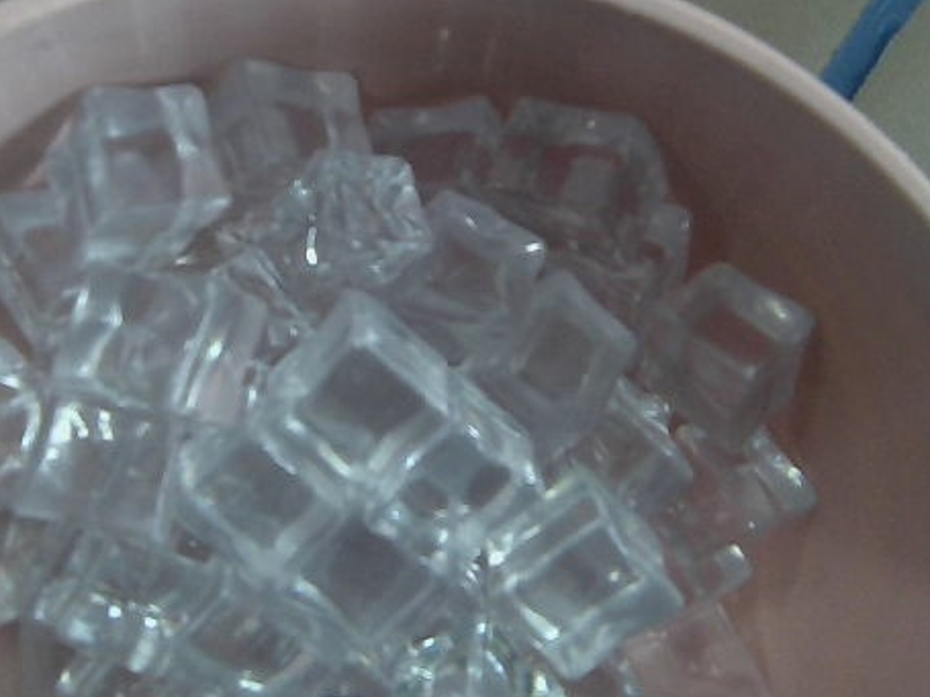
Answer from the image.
Prompt: In the real world, how wide is the ice chunk located at x=575, y=571? Roughly is fine.
Response: Approx. 3 cm

Prompt: For this image, determine the depth of the ice chunk located at x=575, y=571. Roughly is fine.
Response: Approx. 16 cm

